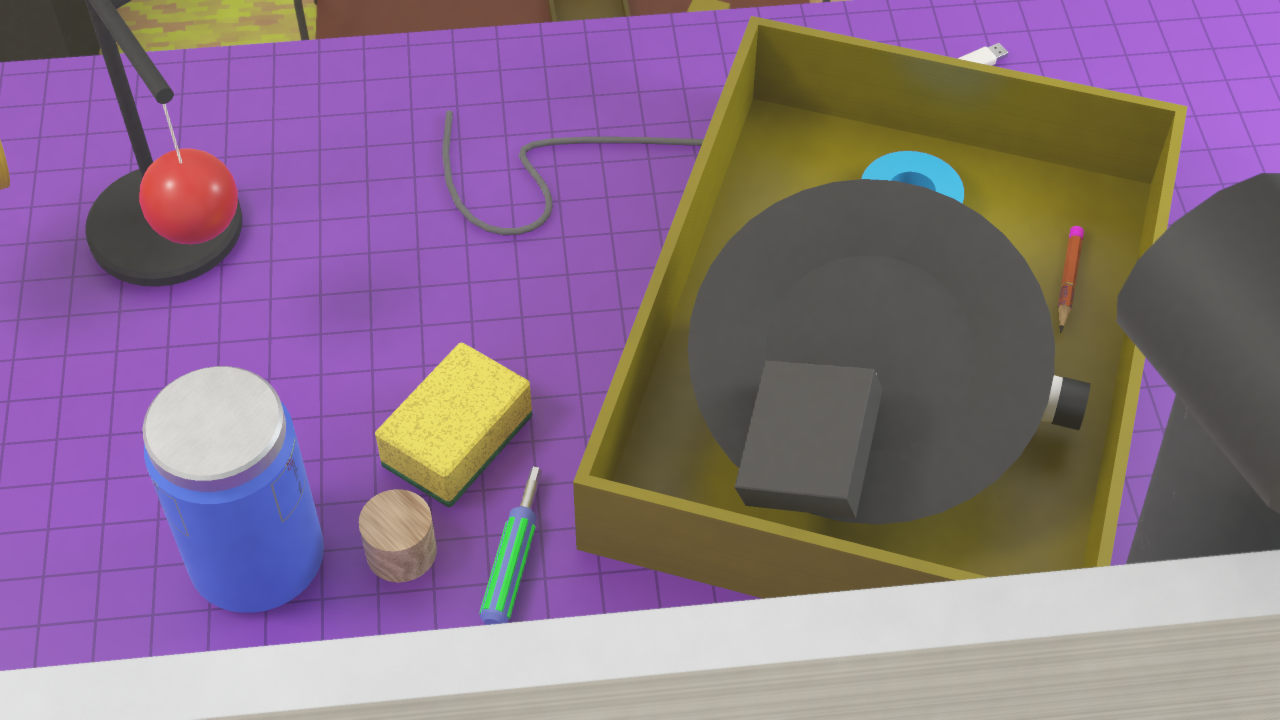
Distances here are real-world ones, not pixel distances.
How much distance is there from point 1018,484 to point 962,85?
293 millimetres

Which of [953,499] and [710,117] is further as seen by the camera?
[710,117]

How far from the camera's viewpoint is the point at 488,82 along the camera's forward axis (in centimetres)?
133.2

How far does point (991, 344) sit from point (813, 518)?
5.89 inches

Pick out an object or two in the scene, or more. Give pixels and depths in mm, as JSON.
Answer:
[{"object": "sponge", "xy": [454, 424], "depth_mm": 1107}, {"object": "ball", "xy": [188, 196], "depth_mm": 1058}]

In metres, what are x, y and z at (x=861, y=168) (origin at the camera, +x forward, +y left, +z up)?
(1.279, -0.155, 0.134)

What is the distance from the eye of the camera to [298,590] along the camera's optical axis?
107.0 centimetres

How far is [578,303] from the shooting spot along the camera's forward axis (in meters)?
1.210

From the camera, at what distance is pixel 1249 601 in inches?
20.14

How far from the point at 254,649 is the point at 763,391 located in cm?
59.2

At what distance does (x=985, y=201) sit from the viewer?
126.1 cm

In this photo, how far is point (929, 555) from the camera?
1.093 metres

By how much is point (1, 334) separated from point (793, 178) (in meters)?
0.541

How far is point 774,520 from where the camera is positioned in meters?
1.107

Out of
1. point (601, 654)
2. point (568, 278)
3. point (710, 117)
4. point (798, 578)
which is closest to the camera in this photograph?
point (601, 654)

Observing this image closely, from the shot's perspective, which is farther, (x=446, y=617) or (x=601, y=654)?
(x=446, y=617)

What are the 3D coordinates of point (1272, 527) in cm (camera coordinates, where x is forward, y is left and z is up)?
(56.0, -19.4, -5.1)

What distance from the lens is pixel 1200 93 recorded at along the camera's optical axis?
132.7 centimetres
